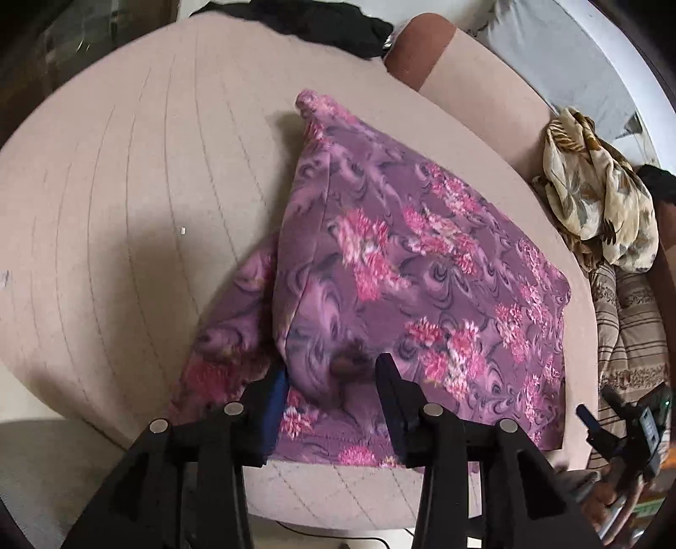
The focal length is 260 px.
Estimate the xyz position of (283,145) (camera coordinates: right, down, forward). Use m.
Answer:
(-0.041, -0.117, 0.186)

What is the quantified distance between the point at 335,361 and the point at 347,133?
16.4cm

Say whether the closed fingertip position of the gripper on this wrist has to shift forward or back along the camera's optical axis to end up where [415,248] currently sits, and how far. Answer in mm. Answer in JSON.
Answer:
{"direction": "forward", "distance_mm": 38}

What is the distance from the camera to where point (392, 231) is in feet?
0.537

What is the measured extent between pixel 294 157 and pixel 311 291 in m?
0.126

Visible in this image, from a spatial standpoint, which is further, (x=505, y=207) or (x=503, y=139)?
(x=503, y=139)

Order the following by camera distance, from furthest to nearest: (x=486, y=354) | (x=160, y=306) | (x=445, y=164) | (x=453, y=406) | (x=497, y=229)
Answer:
(x=445, y=164) > (x=497, y=229) > (x=486, y=354) > (x=453, y=406) > (x=160, y=306)

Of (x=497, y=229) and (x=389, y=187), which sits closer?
(x=389, y=187)

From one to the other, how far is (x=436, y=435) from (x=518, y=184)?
56.9cm

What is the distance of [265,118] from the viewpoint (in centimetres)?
19.2

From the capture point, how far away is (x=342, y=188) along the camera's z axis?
15.1cm

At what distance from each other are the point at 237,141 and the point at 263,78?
13.9 cm

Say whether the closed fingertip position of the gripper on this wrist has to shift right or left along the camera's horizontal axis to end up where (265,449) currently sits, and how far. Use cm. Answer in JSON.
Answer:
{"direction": "left", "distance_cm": 2.0}

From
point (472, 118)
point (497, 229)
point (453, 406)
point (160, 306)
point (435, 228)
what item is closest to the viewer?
point (160, 306)

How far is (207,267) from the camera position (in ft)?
0.432

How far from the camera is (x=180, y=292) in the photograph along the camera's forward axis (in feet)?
0.397

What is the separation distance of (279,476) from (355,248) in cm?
13.1

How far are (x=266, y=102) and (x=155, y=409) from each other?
10.55 inches

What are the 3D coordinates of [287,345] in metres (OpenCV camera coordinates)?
(-0.020, 0.024, 0.108)

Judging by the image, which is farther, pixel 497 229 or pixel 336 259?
pixel 497 229

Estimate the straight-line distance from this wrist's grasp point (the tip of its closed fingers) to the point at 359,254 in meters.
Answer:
0.057

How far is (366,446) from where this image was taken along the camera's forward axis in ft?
0.376

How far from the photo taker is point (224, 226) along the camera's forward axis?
0.471ft

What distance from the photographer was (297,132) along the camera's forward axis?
0.651 feet

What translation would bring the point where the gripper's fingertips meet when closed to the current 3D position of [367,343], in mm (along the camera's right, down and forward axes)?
(17, -7, -2)

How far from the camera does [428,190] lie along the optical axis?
20.3cm

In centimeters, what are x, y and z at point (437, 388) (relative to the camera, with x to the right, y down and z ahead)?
(6.1, 5.8, 13.6)
